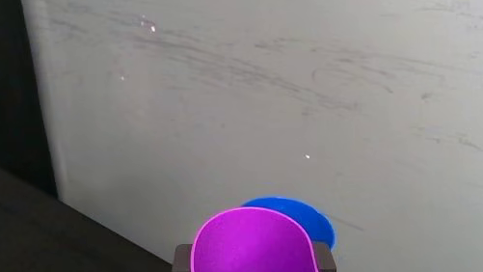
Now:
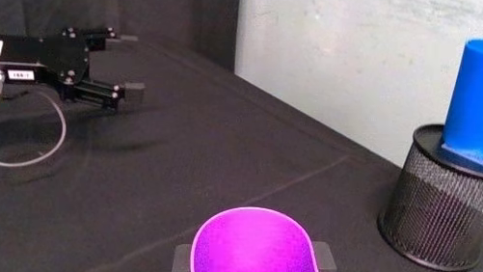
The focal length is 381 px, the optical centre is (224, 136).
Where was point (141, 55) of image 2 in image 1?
out of view
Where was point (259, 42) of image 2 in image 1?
[68, 104]
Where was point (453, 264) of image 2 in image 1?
out of view
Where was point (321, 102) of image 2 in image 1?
[146, 167]
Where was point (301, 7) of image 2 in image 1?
[103, 66]
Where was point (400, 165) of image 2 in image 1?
hidden
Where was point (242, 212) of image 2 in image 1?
moved
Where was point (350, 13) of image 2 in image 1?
[154, 75]
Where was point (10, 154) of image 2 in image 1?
out of view
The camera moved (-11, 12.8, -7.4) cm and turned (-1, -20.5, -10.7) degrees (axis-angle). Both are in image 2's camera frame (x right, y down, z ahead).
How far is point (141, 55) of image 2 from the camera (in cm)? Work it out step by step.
Same point in image 1: out of view, so can't triangulate
Depth by eye ≈ 73.7 cm
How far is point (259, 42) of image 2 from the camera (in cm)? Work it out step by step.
Same point in image 1: (68, 104)
Lens distortion: small
With the camera's turn undone = (68, 104) rotated by (1, 20.5, 10.7) degrees = (220, 86)
Parallax in y = 86 - 42 = 44 px
Pixels from centre = 86 - 136 = -50 px
Depth = (focal length · move down - pixels from centre · move ahead) / parallax = (381 · 12.8 - (-50) · (-7.4)) / 44 = (4876.8 - 370) / 44 = 4506.8 / 44 = 102.4 cm
